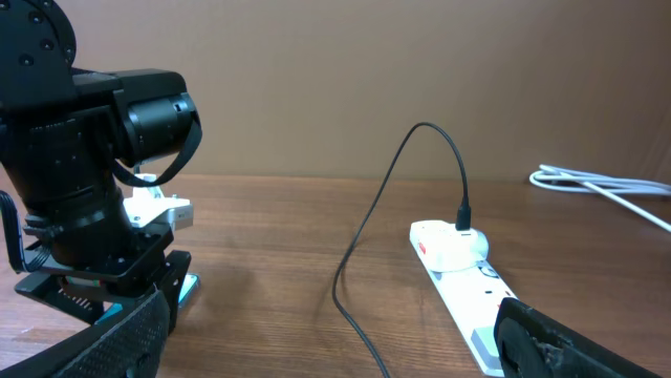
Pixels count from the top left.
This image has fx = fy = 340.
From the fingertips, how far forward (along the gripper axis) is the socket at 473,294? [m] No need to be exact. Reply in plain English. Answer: For the fingertips to be even with the socket at 473,294, the arm must advance 0.19 m.
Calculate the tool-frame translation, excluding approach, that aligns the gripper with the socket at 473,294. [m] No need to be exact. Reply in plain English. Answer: In the tool frame, pointing the fingers straight at the socket at 473,294 calls for a shift of 0.14 m right and 0.16 m down.
